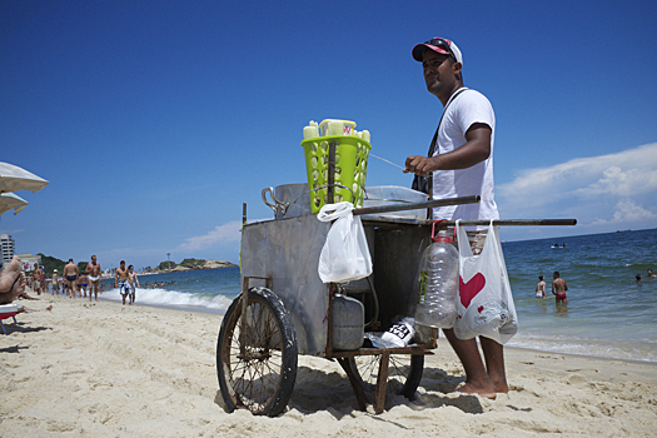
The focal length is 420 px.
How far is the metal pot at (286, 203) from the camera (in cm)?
303.1
